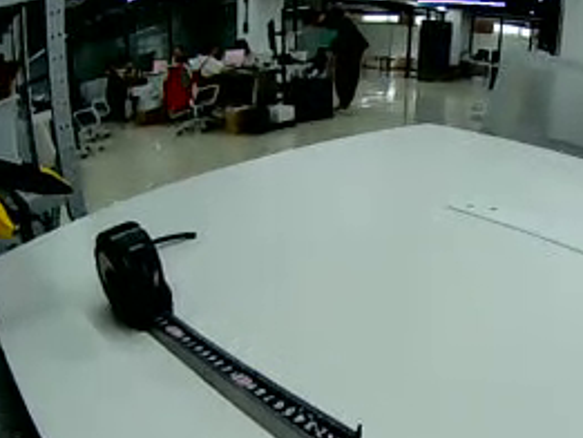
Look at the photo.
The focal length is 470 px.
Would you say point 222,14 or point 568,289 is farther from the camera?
point 222,14
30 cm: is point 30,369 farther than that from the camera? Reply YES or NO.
YES
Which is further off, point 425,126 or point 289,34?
point 289,34
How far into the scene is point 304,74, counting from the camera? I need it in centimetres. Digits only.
525
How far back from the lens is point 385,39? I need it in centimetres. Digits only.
601
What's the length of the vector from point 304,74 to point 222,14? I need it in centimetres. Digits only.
230
